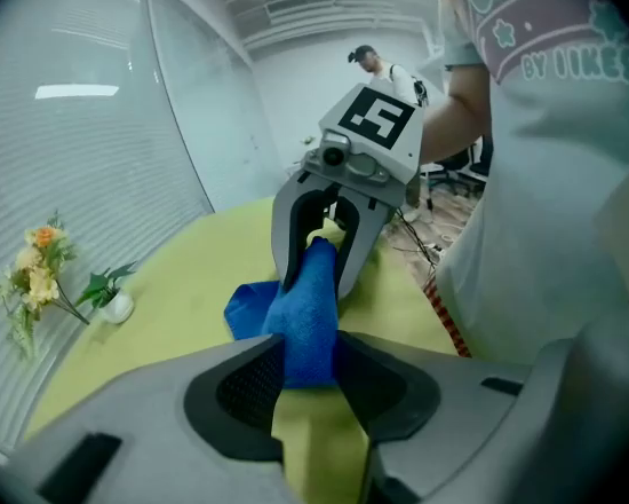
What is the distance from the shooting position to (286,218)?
0.489ft

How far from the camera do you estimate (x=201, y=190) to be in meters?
0.692

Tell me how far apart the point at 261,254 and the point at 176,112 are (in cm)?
86.1

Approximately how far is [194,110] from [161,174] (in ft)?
1.671

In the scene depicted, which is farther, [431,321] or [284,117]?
[284,117]

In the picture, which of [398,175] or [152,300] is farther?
[152,300]

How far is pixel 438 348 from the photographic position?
0.340 ft

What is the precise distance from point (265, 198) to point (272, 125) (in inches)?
95.28

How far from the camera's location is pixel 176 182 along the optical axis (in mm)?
543

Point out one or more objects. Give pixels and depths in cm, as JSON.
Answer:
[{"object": "towel", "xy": [304, 309], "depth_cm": 11.3}]

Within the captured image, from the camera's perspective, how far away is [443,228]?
147.3cm

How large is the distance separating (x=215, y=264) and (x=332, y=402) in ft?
0.882

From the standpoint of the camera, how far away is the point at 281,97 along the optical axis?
6.612 ft

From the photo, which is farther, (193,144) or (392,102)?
(193,144)

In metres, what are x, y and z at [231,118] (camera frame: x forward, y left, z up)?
(1.069, 0.647, 1.062)

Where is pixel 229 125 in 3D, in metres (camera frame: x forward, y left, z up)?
(1.018, 0.625, 0.944)

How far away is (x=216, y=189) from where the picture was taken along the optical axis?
2.661 ft

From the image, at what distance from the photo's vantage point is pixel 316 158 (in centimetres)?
14.7
